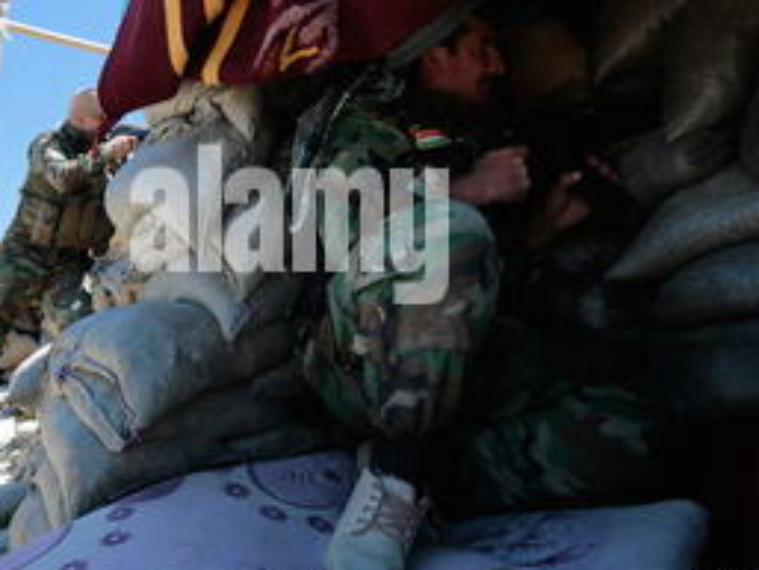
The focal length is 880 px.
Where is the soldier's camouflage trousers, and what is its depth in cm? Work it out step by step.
Pixel: (479, 394)
Edges: (329, 311), (657, 491)
Apparent size = √((657 − 329)² + (491 − 311)²) = 374 px
True size ≈ 71.2 cm
Depth = focal length × true size ÷ apparent size = 880 × 71.2 ÷ 374 = 167.5 cm
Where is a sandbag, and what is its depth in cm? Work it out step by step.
Pixel: (172, 447)
Edges: (51, 468), (335, 429)
Apparent size = √((335 − 51)² + (468 − 429)²) = 287 px
True size ≈ 67.4 cm
Depth = focal length × true size ÷ apparent size = 880 × 67.4 ÷ 287 = 206.7 cm
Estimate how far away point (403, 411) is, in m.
1.612
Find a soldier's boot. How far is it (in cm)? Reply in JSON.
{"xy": [373, 538], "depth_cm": 148.5}
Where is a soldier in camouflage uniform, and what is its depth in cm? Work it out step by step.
Pixel: (453, 349)
Edges: (423, 54), (471, 509)
Apparent size = √((471 − 423)² + (509 − 54)²) = 458 px
True size ≈ 87.3 cm
Depth = focal length × true size ÷ apparent size = 880 × 87.3 ÷ 458 = 167.7 cm
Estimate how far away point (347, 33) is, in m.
1.911
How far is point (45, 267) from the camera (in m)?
5.363
